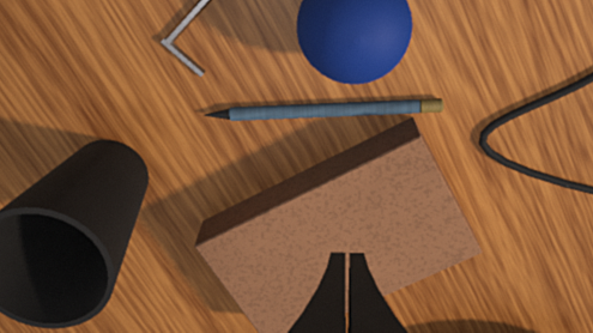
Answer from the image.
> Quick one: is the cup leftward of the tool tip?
Yes
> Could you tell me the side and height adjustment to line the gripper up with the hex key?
75 mm to the left and 25 mm up
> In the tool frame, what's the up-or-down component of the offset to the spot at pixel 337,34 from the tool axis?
21 mm up
